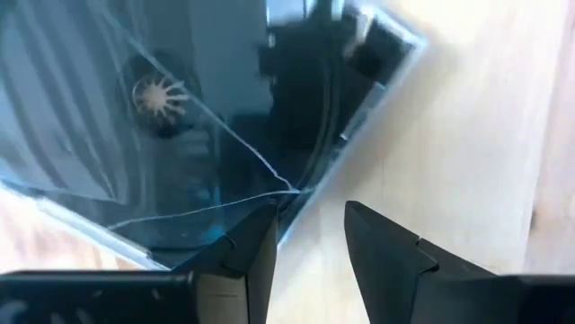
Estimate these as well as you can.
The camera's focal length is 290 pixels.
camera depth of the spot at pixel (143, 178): 12.5 centimeters.
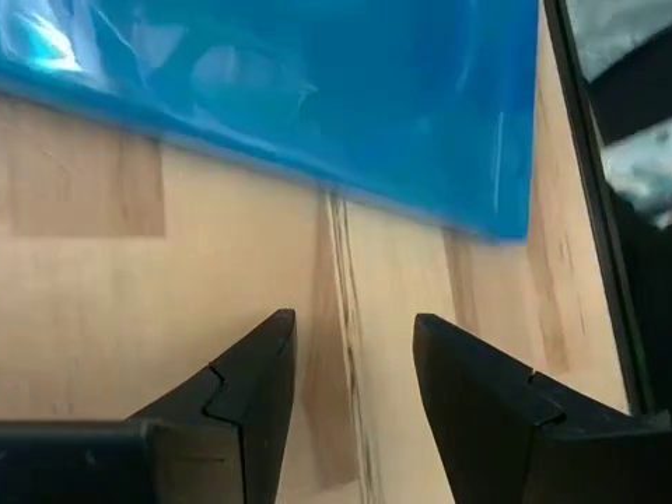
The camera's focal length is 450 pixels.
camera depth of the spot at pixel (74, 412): 8.4 centimeters.
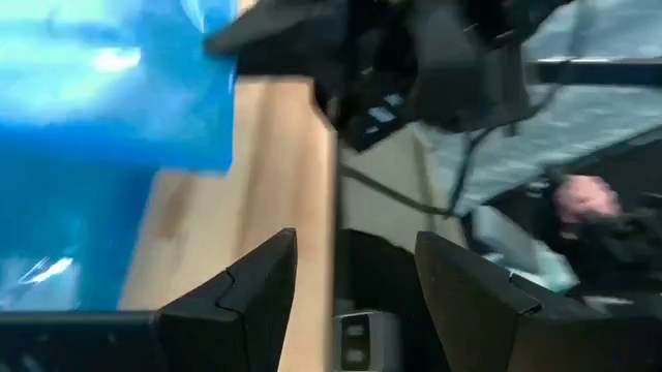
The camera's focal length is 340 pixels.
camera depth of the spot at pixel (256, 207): 27.4 centimeters.
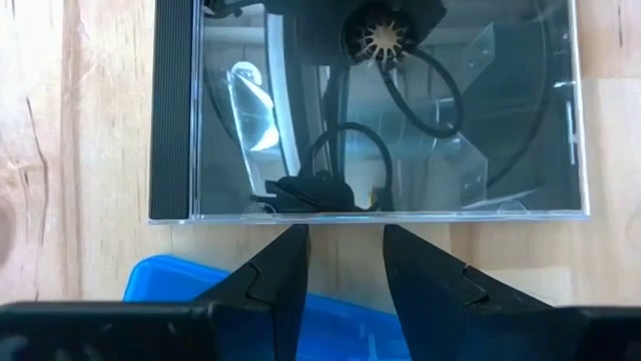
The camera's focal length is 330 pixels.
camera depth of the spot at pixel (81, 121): 11.2 centimeters.
